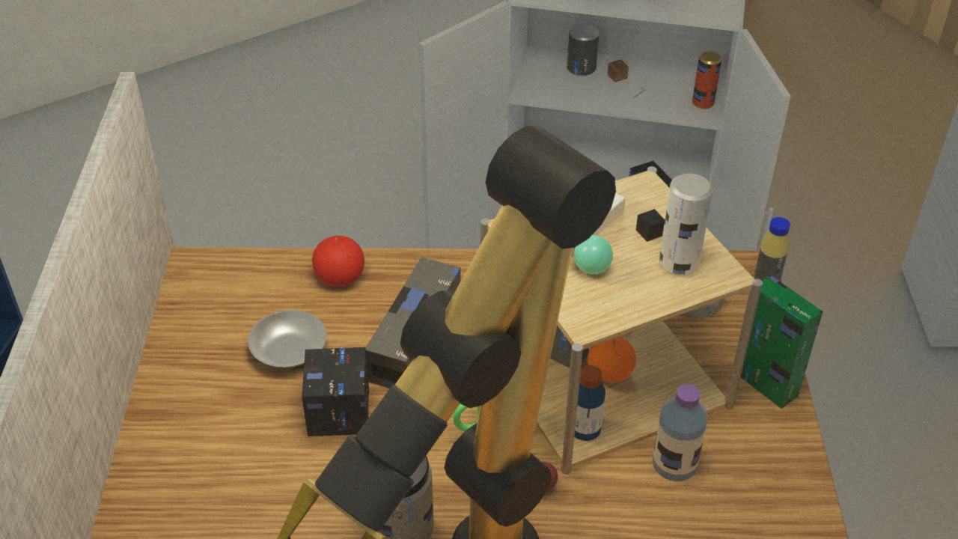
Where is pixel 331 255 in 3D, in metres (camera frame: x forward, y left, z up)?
(1.837, 0.228, 0.021)

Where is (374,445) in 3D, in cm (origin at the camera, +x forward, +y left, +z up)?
(119.6, 10.5, -17.7)

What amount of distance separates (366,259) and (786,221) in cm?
66.7

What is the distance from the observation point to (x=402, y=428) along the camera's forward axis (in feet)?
3.921

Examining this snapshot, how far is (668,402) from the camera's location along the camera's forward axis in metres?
1.568

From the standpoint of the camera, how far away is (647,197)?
166.6 cm

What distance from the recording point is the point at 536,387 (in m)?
1.282

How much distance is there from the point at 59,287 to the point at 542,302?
0.613 metres

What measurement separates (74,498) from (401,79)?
2.589 meters

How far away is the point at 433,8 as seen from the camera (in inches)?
166.05

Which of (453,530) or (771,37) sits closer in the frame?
(453,530)

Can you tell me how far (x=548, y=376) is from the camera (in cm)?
174.1

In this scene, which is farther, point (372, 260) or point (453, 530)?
point (372, 260)

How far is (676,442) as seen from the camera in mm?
1562

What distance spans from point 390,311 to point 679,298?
45.1 centimetres

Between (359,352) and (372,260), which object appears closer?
(359,352)

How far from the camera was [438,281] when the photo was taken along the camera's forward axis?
1.796 meters
